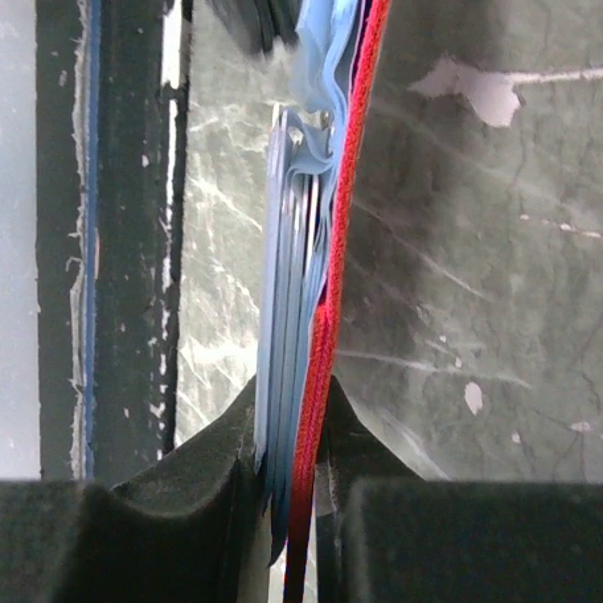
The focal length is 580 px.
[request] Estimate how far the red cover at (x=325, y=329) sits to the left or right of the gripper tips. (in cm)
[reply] Right: 0.7 cm.
